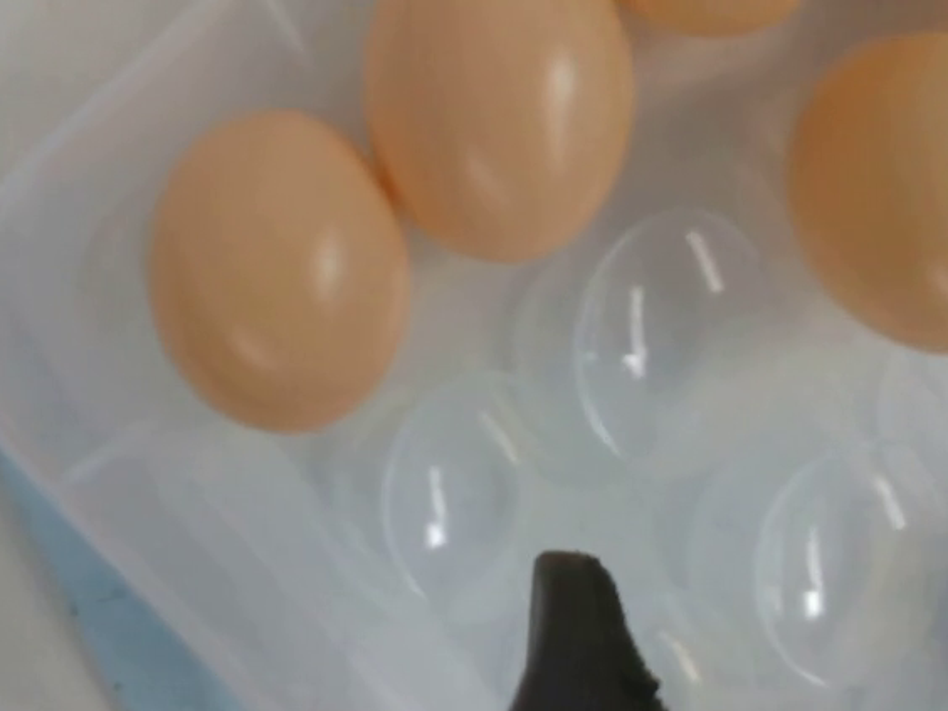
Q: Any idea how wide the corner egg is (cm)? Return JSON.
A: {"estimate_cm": 4.1}
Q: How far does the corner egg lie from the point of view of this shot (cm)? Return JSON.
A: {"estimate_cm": 14.9}
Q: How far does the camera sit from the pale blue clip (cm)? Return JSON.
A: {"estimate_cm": 21.2}
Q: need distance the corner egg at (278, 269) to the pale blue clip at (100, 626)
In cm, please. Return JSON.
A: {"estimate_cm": 10.1}
